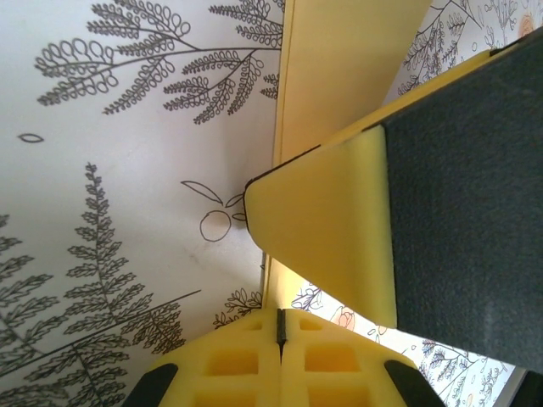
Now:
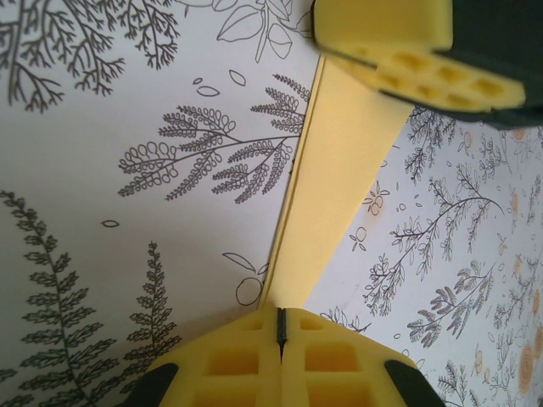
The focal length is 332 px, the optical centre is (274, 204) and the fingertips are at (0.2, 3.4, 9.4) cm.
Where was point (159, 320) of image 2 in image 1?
[105, 254]
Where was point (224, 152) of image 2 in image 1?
[177, 60]
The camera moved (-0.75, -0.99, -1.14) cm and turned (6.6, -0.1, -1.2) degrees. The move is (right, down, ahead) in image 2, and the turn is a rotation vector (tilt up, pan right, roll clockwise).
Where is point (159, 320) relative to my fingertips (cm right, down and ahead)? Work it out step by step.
Same point in image 1: (105, 254)
Lens distortion: small
Corrected for the turn = (105, 254) rotated by (-6.6, 0.1, 1.2) degrees = (100, 290)
Shift in x = 100 - 159 = -59 px
Pixels from centre = 100 - 274 = -174 px
Depth = (focal length × move right - pixels from centre × move ahead) / shift = (332 × (-0.75) - (-174) × (-1.14)) / (-59) = (-249 - 198.36) / (-59) = -447.36 / (-59) = 7.6 cm
Right of the camera = (x - centre x) × depth / focal length = (159 - 274) × 7.6 / 332 = -2.6 cm
Down from the camera = (y - centre y) × depth / focal length = (320 - 204) × 7.6 / 332 = 2.7 cm
Offset = (right, down, depth) - fingertips = (-2.6, 2.7, 7.6) - (0.2, 3.4, 9.4) = (-2.8, -0.7, -1.8) cm
Would the fingertips close on that exact spot? maybe
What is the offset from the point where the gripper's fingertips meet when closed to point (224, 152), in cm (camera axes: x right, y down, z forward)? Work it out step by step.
Same point in image 1: (177, 60)
Lens distortion: small
Corrected for the turn = (177, 60) rotated by (-6.6, 0.1, 1.2) degrees = (184, 102)
Shift in y = 102 - 152 = -50 px
Pixels from centre = 102 - 204 = -102 px
Depth = (focal length × move down - pixels from centre × move ahead) / shift = (332 × (-0.99) - (-102) × (-1.14)) / (-50) = (-328.68 - 116.28) / (-50) = -444.96 / (-50) = 8.9 cm
Right of the camera = (x - centre x) × depth / focal length = (224 - 274) × 8.9 / 332 = -1.3 cm
Down from the camera = (y - centre y) × depth / focal length = (152 - 204) × 8.9 / 332 = -1.4 cm
Offset = (right, down, depth) - fingertips = (-1.3, -1.4, 8.9) - (0.2, 3.4, 9.4) = (-1.5, -4.8, -0.5) cm
Would the fingertips close on that exact spot? no
